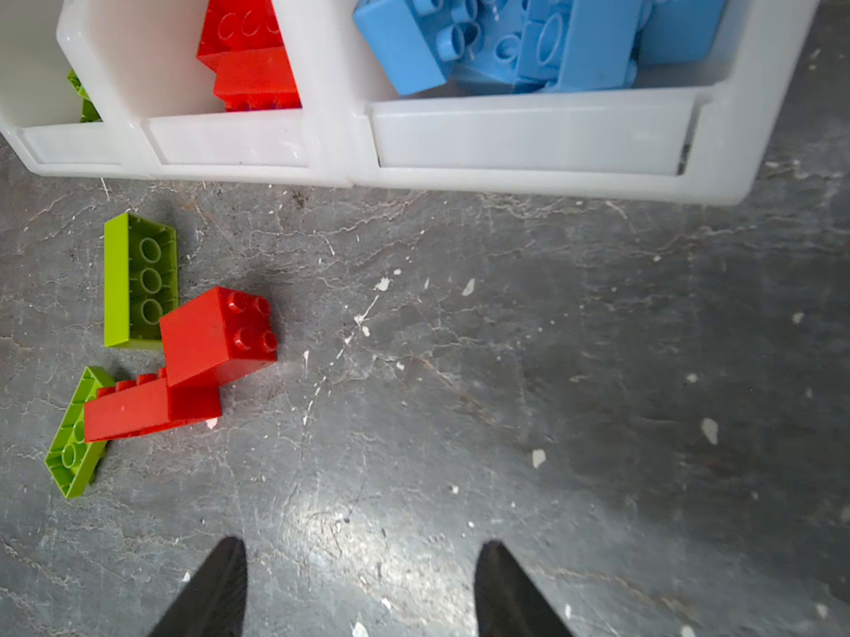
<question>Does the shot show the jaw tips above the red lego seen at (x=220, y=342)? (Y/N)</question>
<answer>N.</answer>
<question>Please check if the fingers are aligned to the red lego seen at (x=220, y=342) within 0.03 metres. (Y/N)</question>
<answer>N</answer>
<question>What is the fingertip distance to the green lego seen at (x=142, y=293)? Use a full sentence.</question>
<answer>The green lego seen at (x=142, y=293) is located 0.195 metres from the end effector's fingertips.</answer>
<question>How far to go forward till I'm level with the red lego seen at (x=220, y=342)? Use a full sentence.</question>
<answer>The along-axis distance from the fingertips to the red lego seen at (x=220, y=342) works out to 0.102 metres.</answer>
